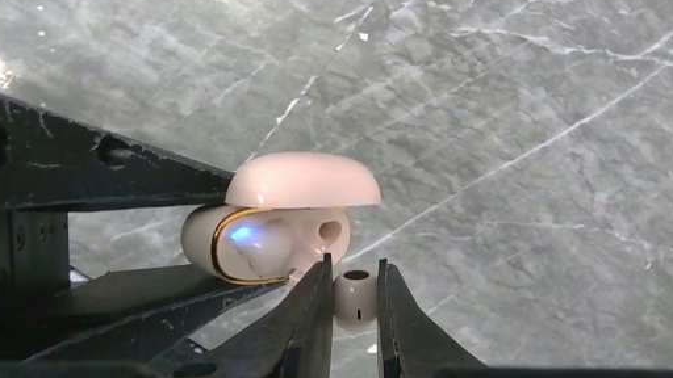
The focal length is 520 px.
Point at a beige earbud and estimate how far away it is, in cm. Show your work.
Location: (281, 218)
Edges: (219, 276), (353, 160)
Size in the image = sqrt((353 - 219)^2 + (276 - 160)^2) = 177 px
Real size: about 5.2 cm
Distance = focal length * real size / size in the image = 520 * 5.2 / 177 = 15.3 cm
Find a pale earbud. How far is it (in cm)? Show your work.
Location: (355, 288)
Edges: (355, 269), (355, 332)
Size in the image = 332 - 269 = 63 px
Real size: about 1.9 cm
Distance = focal length * real size / size in the image = 520 * 1.9 / 63 = 15.7 cm
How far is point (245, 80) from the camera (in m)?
0.358
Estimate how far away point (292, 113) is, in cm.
37.0
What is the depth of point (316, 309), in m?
0.107
